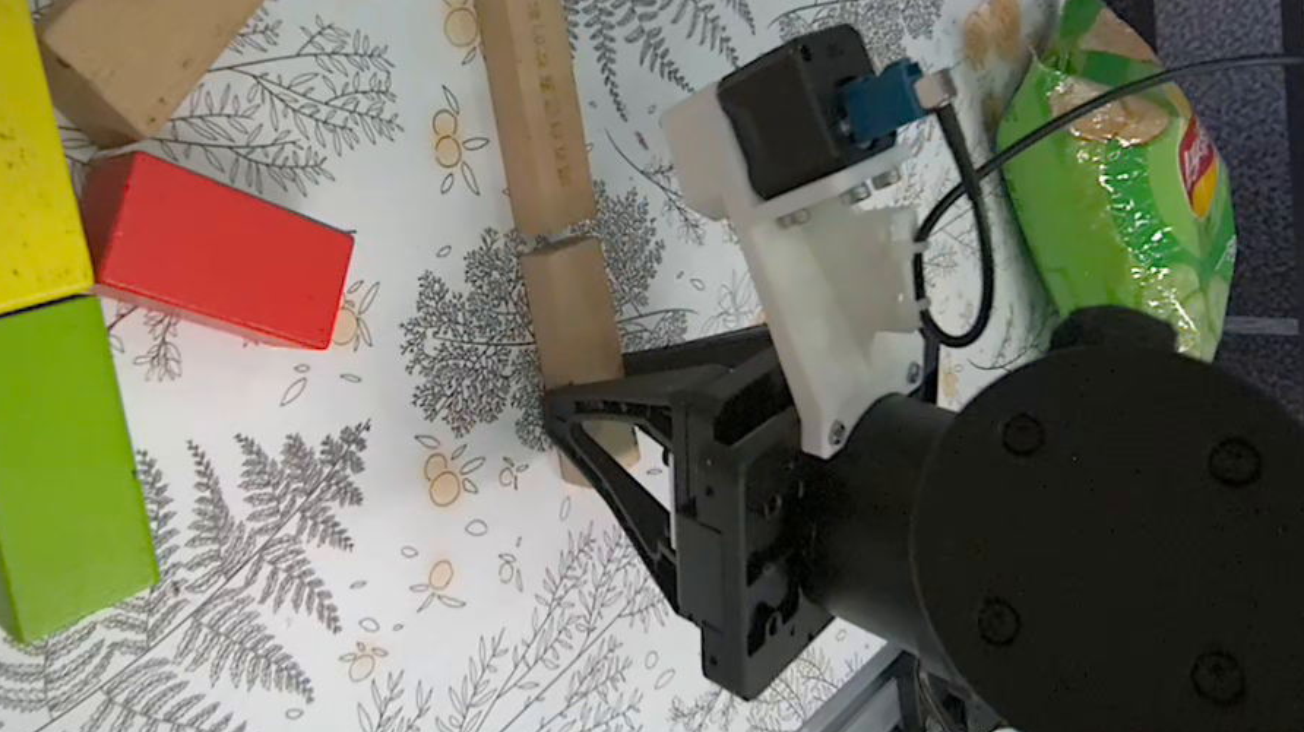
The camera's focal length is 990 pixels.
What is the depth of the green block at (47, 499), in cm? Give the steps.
Real span ~ 6.0 cm
Edge pixels: (6, 314), (74, 621)
Span in pixels = sqrt((74 - 6)**2 + (621 - 314)**2) = 314 px
Distance = focal length * real span / span in pixels = 990 * 6.0 / 314 = 18.9 cm
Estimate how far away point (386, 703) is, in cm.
28.5
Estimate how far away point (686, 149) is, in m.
0.258
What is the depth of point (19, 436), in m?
0.194
